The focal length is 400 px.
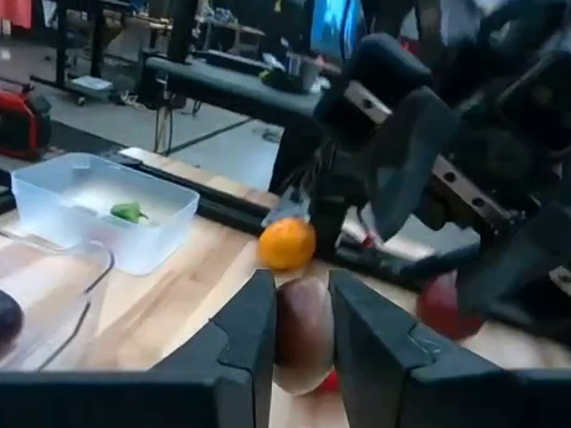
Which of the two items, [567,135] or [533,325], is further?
[533,325]

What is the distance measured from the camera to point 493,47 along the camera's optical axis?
204 millimetres

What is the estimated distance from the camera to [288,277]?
20.26 inches

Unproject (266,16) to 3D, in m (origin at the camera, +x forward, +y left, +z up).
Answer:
(3.501, 0.172, 1.723)

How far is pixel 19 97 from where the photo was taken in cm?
228.6

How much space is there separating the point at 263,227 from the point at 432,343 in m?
0.521

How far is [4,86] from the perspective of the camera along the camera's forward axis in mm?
2369

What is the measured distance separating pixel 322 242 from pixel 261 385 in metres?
0.508

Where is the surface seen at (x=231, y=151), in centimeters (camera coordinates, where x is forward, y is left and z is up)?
(366.4, 49.9, 56.8)

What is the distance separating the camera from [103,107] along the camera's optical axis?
3.728 m

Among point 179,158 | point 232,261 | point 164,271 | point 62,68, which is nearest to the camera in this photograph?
point 164,271

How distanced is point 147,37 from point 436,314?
468.9 cm

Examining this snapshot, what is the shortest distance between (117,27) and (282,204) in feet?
13.082

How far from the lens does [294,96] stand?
95.0 cm

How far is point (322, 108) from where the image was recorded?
0.237 meters

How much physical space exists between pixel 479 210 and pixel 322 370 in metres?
0.161

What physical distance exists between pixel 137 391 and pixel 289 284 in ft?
0.229

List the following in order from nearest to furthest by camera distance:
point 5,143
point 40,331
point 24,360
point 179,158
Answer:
point 24,360, point 40,331, point 5,143, point 179,158

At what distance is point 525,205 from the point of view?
215 mm

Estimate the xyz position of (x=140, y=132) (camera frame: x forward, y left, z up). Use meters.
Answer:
(3.412, 1.252, 0.708)

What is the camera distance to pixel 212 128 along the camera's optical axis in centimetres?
410.1

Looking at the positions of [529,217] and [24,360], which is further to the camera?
[24,360]

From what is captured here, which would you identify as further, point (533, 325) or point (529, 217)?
point (533, 325)
